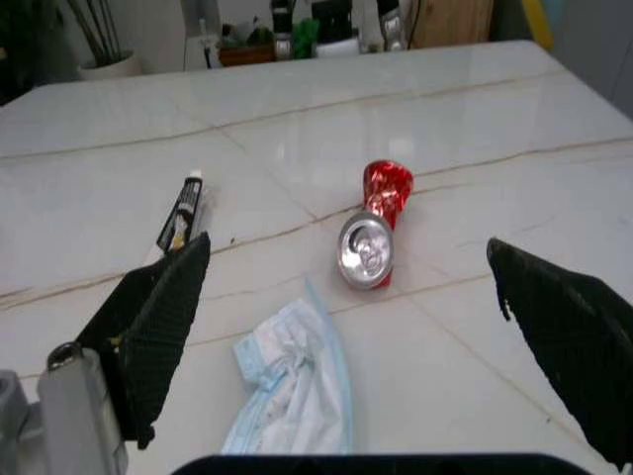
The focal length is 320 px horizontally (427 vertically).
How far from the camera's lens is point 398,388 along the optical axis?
243 millimetres

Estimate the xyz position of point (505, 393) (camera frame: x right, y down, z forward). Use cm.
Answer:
(13.9, 8.5, 23.2)

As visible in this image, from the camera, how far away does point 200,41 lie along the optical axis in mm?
1833

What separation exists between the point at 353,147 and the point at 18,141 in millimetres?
699

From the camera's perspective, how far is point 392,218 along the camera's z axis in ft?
1.106

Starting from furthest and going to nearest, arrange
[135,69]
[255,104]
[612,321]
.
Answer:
[135,69] → [255,104] → [612,321]

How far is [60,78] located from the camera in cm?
260.0

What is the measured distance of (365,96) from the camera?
0.608 m

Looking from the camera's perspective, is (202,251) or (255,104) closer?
(202,251)

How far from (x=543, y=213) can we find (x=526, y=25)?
174.7 cm

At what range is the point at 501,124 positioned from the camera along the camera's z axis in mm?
486

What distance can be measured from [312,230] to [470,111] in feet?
1.105

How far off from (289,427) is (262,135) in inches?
15.78

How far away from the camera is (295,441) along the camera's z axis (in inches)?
8.91

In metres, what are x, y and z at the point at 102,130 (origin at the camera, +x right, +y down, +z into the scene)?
(-0.435, -0.165, 0.644)

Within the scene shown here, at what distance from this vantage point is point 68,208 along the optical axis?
46.1 centimetres

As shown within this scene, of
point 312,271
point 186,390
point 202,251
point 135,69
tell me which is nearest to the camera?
point 202,251

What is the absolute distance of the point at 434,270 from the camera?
31.4 cm

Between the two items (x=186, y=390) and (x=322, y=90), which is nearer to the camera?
(x=186, y=390)

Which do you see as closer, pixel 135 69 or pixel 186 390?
pixel 186 390

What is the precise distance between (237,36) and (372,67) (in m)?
1.649

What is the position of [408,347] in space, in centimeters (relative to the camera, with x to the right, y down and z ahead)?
(7.7, 6.8, 26.4)

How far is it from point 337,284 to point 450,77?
18.88 inches
